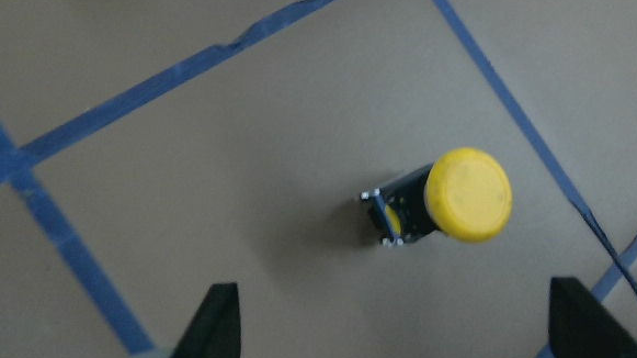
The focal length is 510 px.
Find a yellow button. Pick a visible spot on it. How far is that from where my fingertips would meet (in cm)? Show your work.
Where the fingertips would meet: at (390, 291), depth ≈ 16.0 cm
Yellow button: at (468, 190), depth ≈ 20.3 cm
Forward = object depth - fingertip depth = 20.3 - 16.0 = 4.3 cm
Right of the fingertips ≈ 3.4 cm
Down from the fingertips ≈ -2.5 cm
Total distance = √(forward² + right² + down²) = √(4.3² + 3.4² + (-2.5)²) = 6.0 cm
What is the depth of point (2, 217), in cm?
21.0
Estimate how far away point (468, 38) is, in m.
0.32
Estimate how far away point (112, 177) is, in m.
0.23
